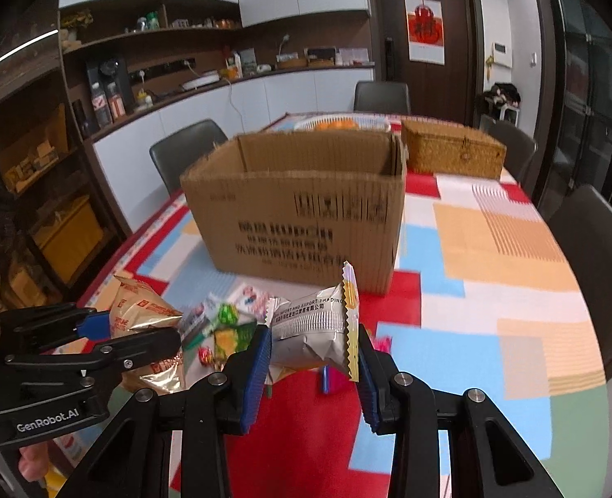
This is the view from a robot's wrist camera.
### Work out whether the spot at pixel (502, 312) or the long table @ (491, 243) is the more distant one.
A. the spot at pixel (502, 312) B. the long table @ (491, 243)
B

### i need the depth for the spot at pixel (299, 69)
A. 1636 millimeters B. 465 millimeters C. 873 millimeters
A

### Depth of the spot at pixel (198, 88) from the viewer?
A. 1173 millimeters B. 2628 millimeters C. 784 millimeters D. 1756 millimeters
A

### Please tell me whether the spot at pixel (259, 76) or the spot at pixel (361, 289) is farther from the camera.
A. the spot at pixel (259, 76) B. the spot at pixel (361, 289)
A

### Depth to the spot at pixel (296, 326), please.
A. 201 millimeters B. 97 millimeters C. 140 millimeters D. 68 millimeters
B

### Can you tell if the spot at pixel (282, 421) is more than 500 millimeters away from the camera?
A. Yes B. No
B

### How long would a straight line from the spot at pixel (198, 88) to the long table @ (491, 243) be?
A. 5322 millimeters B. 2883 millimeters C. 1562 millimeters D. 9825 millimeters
C

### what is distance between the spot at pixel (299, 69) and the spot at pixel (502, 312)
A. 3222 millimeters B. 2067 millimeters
B

